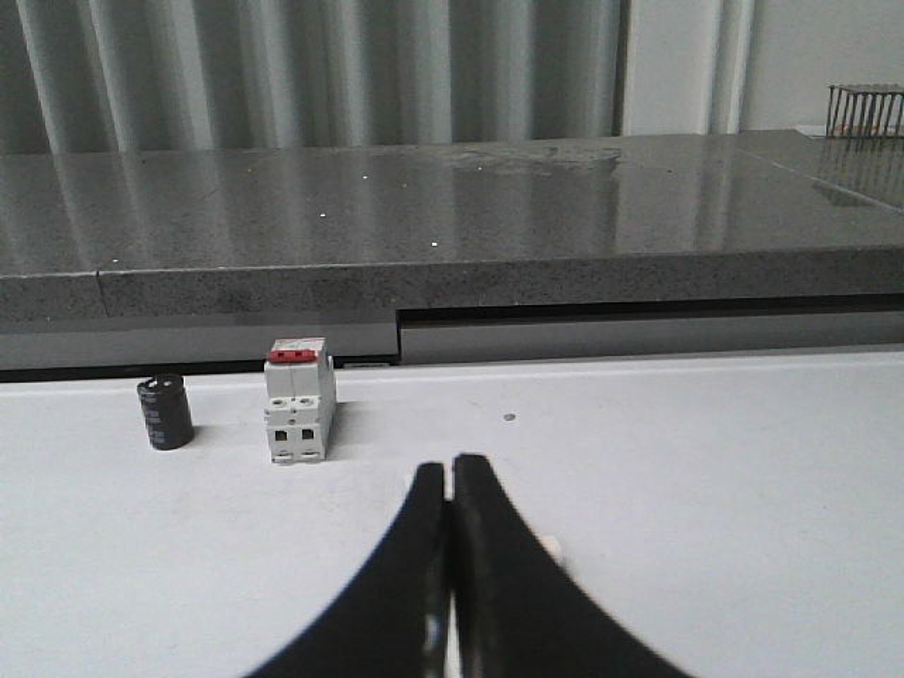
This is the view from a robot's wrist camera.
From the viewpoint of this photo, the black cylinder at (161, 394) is 469 millimetres away.
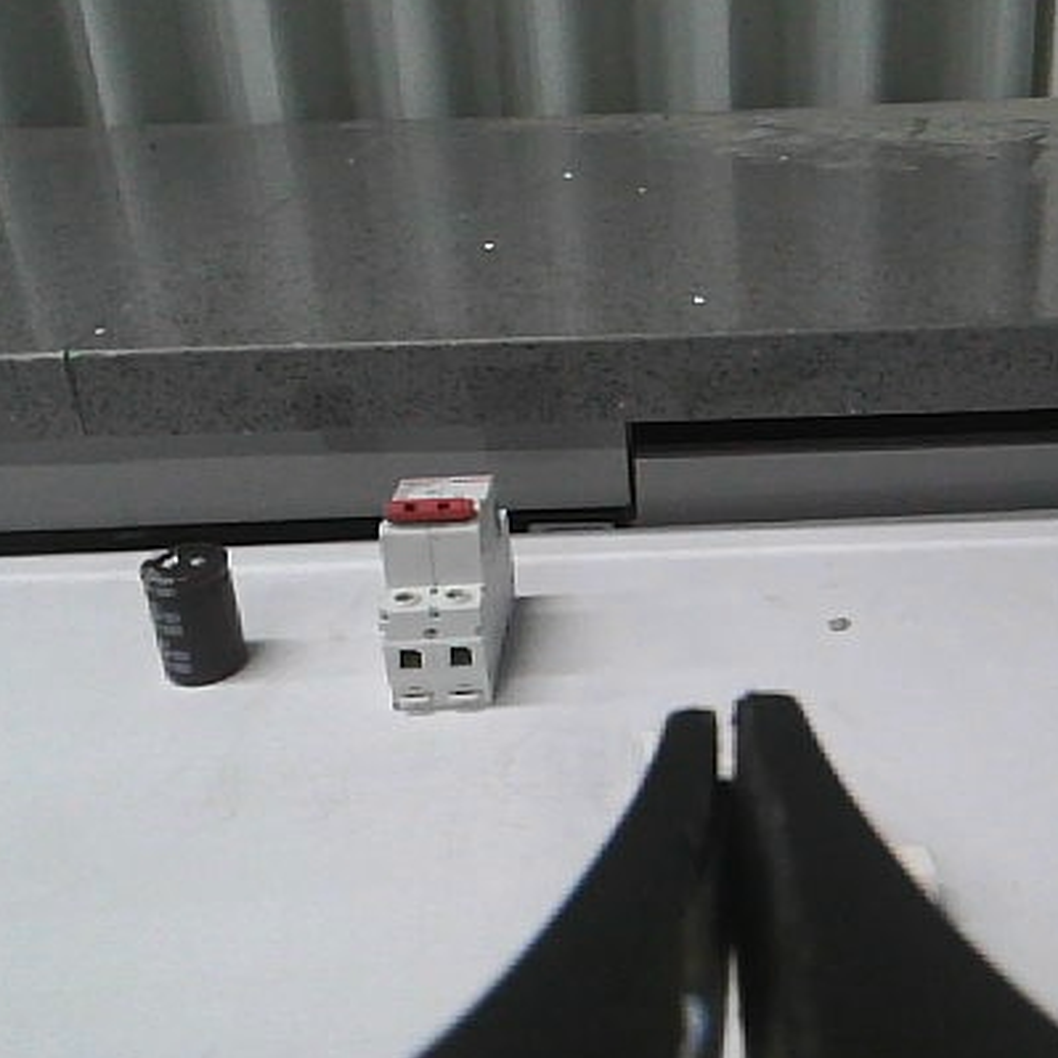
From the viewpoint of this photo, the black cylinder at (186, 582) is 469 millimetres away.
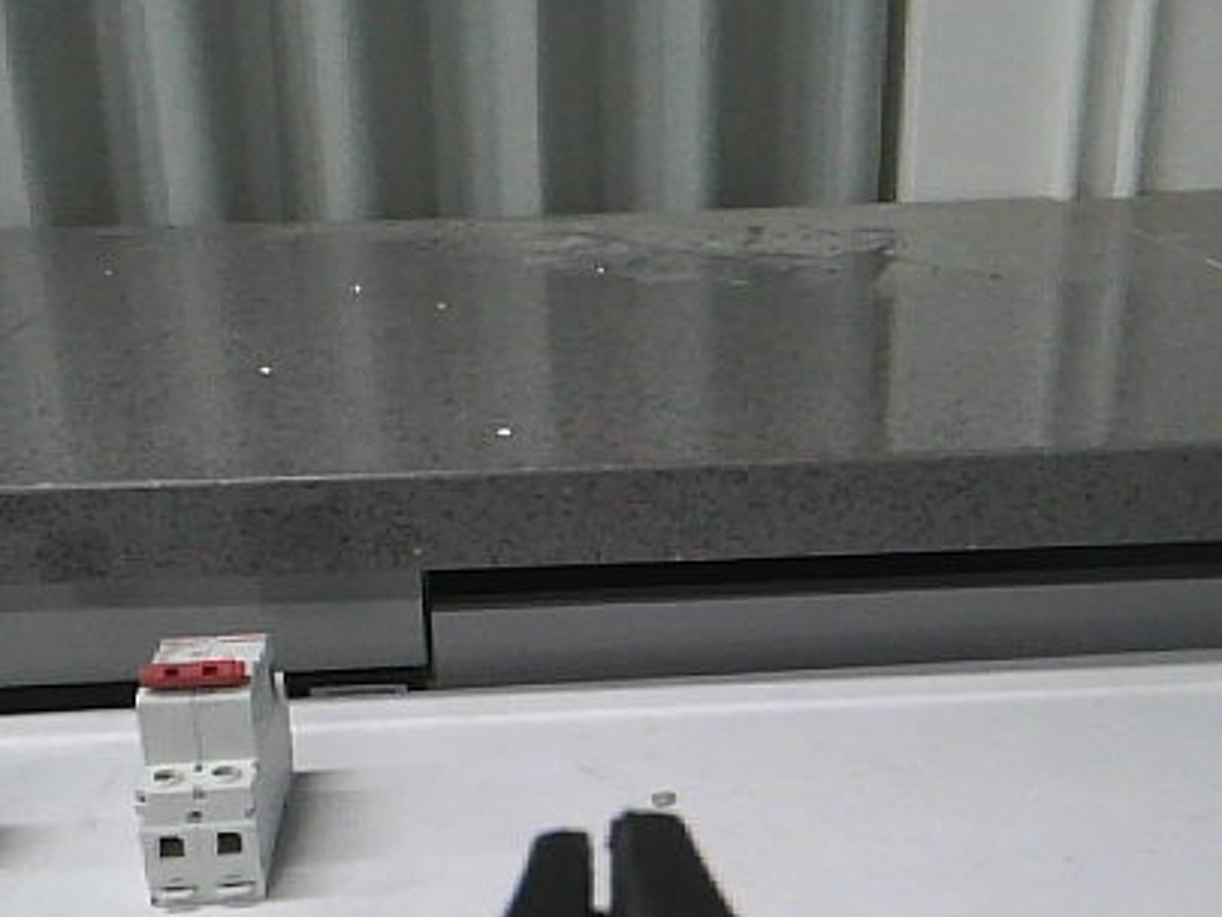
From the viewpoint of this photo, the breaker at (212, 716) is 457 millimetres away.
